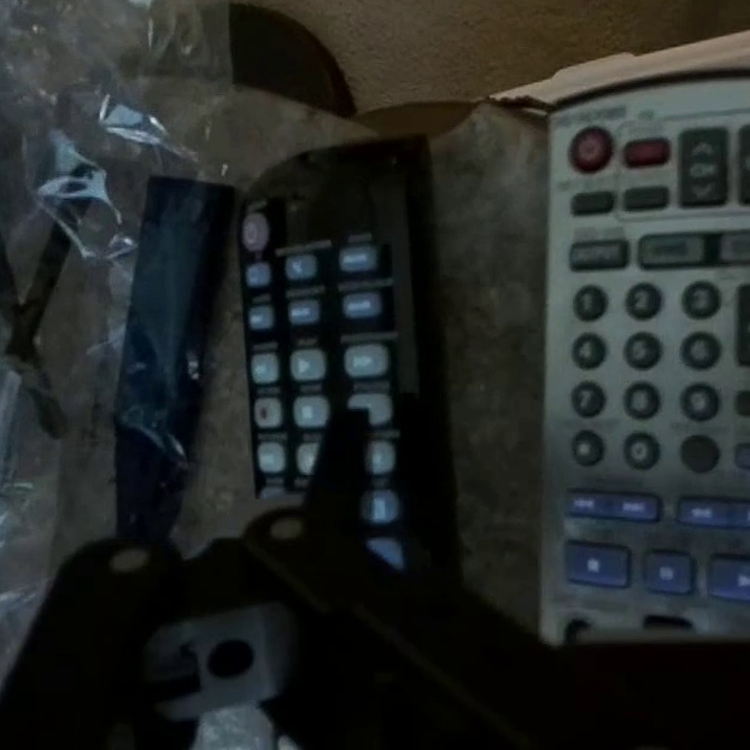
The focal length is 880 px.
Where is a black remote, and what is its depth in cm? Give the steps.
Location: (337, 259)
Edges: (247, 365), (440, 351)
Size in pixels = sqrt((440 - 247)^2 + (365 - 351)^2) = 194 px
Real size: about 4.4 cm
Distance from the camera = focal length * real size / size in pixels = 880 * 4.4 / 194 = 20.0 cm
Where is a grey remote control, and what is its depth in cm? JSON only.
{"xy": [685, 398], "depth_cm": 16.1}
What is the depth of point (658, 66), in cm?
58.9
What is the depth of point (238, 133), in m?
0.214
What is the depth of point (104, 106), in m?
0.208
